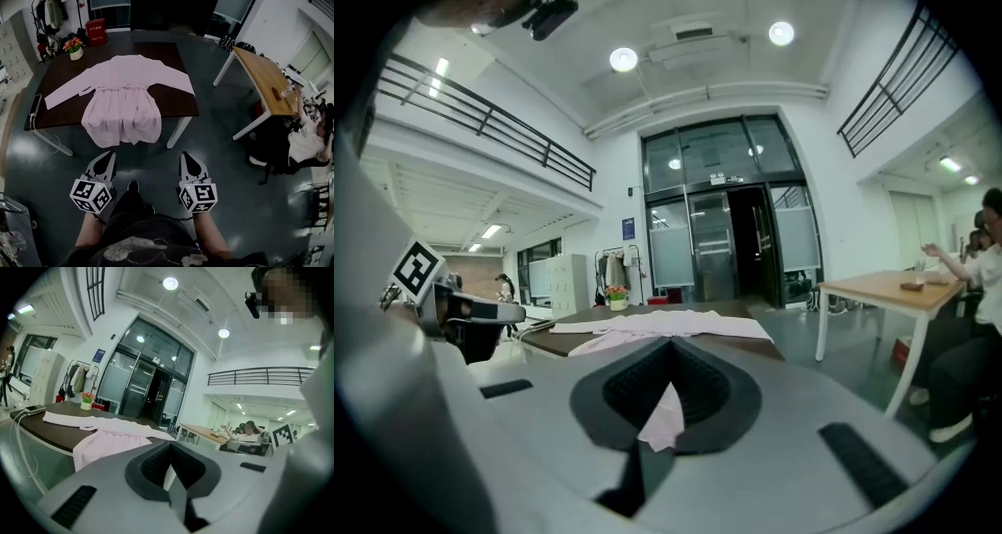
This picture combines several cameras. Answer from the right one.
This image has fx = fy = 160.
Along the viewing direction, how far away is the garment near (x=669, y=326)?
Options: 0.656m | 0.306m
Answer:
0.656m
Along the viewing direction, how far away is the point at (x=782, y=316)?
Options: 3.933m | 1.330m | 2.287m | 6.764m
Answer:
2.287m
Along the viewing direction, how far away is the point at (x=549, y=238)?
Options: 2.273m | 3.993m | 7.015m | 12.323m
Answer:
3.993m
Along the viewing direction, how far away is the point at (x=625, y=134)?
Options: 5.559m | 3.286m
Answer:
3.286m
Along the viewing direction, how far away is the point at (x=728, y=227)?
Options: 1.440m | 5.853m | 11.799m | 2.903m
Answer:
2.903m
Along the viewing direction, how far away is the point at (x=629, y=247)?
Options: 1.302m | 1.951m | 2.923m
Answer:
2.923m
